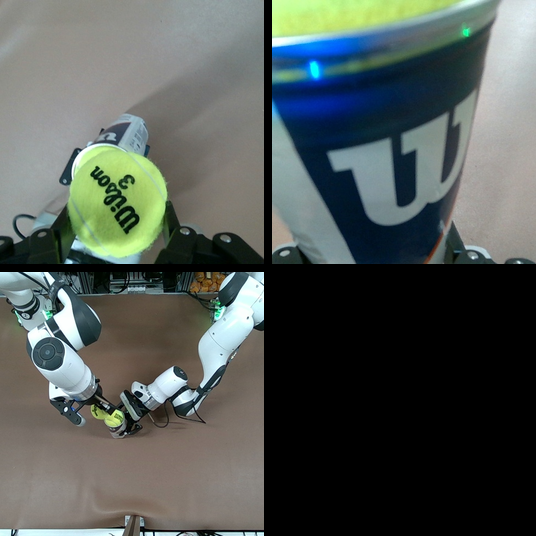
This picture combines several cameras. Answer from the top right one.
Input: What 3D move, in the hand's own frame, puts the fingertips on the can at (x=386, y=159)? Round it.
Output: 0 inches right, 3 inches up and 4 inches back
